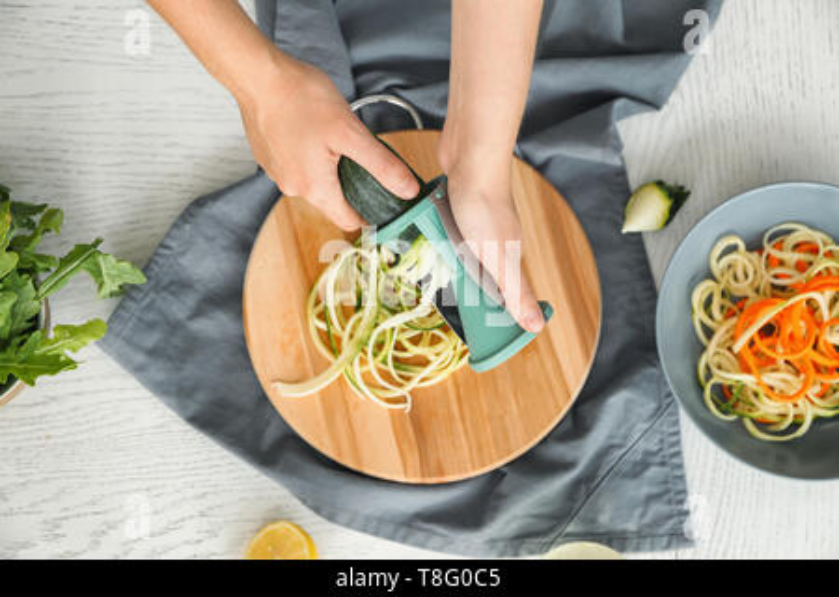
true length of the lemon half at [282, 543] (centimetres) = 5.9
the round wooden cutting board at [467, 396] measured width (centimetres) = 29.9
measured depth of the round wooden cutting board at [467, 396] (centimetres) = 87.1
